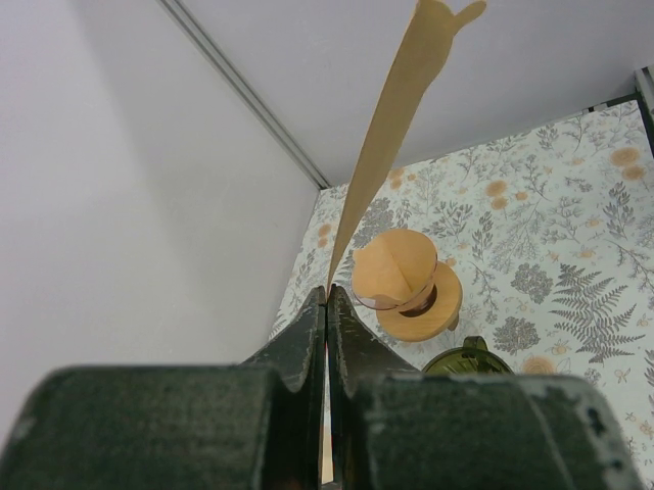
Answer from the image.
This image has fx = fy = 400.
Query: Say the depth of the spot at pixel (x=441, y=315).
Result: about 0.493 m
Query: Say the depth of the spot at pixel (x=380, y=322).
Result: about 0.537 m
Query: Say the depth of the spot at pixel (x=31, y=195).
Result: about 0.557 m
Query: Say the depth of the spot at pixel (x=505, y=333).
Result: about 0.584 m
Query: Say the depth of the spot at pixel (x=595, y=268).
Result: about 0.565 m
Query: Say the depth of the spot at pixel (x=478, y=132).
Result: about 0.896 m
